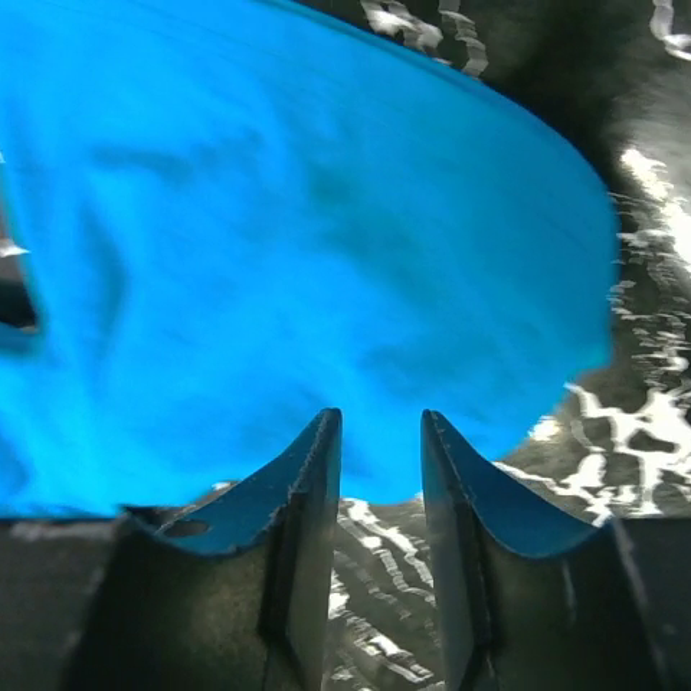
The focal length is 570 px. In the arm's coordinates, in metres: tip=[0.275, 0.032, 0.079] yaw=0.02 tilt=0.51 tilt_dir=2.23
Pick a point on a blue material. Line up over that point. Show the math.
Blue material: at (282, 219)
Where the gripper would land: (430, 341)
Offset right in the picture: about -0.054 m
Offset up in the picture: about 0.038 m
Picture right, in the arm's axes = (cos(yaw), sin(yaw)) = (cos(0.02), sin(0.02)) = (1.000, 0.020)
Picture up, in the arm's axes = (-sin(yaw), cos(yaw)) = (-0.020, 1.000)
Move = offset right * picture right + offset up * picture up = -0.054 * (1.000, 0.020) + 0.038 * (-0.020, 1.000) = (-0.055, 0.037) m
Target = tip + move = (0.275, 0.032) + (-0.055, 0.037) = (0.220, 0.069) m
Length of the move = sqrt((-0.055)^2 + 0.037^2) = 0.066 m
Lined up before the move (within 0.02 m)? 0.066 >= 0.02, so no
